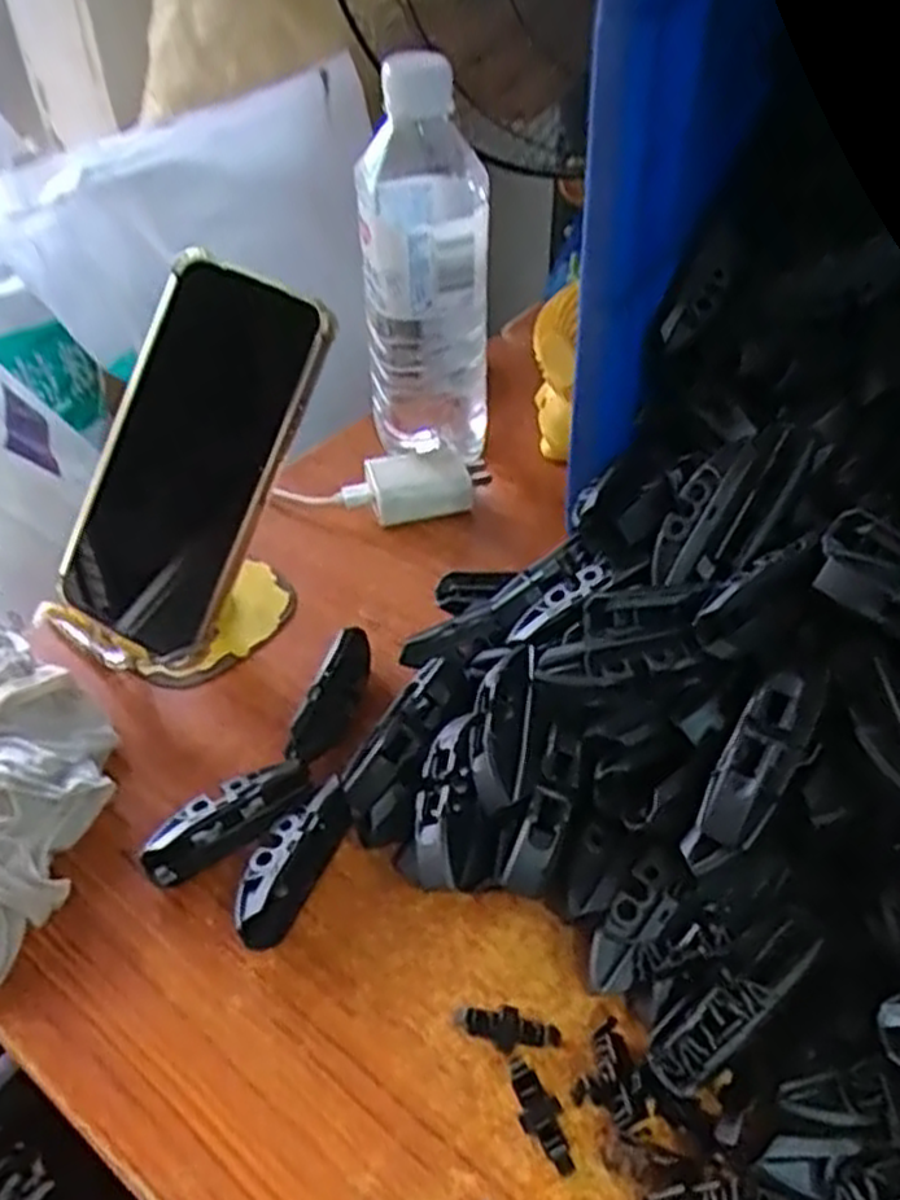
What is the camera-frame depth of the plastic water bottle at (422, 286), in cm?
50.9
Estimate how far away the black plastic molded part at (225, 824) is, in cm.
37.0
